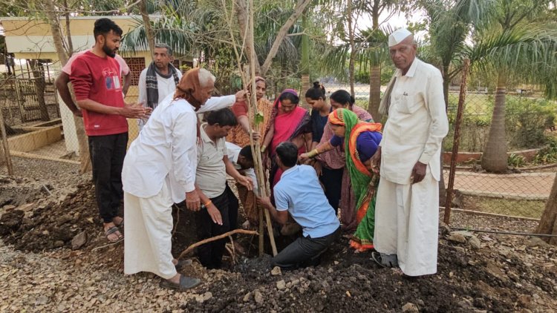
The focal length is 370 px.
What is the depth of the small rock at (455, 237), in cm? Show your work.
Edges: (447, 235), (466, 240)
Actual size ≈ 17.6 cm
Size in the image = √((466 − 447)² + (240 − 235)²) = 20 px
Distance = focal length × actual size ÷ size in the image = 370 × 17.6 ÷ 20 = 325.6 cm
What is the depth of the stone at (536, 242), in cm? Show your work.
Edges: (525, 243), (548, 243)
Actual size ≈ 22.8 cm
Size in the image = 548 − 525 = 23 px
Distance = focal length × actual size ÷ size in the image = 370 × 22.8 ÷ 23 = 366.8 cm
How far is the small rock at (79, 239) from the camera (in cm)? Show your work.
Edges: (71, 247), (87, 234)
Actual size ≈ 18.5 cm
Size in the image = √((87 − 71)² + (247 − 234)²) = 21 px
Distance = focal length × actual size ÷ size in the image = 370 × 18.5 ÷ 21 = 326.0 cm
